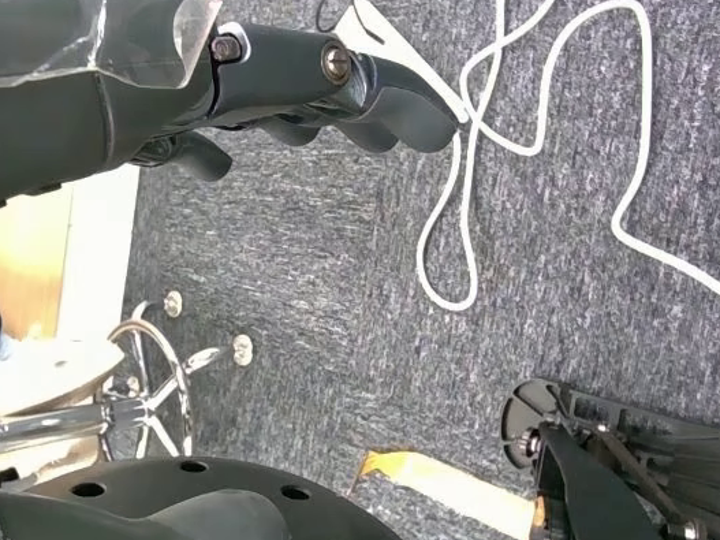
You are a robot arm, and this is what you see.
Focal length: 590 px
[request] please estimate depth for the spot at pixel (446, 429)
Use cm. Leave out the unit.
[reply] 57.5
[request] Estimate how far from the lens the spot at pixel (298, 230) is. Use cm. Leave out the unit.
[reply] 70.1
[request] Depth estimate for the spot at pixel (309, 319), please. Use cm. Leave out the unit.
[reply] 68.8
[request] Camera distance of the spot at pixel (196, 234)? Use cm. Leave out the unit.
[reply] 81.4
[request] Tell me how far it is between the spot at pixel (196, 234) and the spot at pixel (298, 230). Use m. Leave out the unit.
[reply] 0.193
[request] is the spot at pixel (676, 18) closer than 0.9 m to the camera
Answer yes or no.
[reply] yes
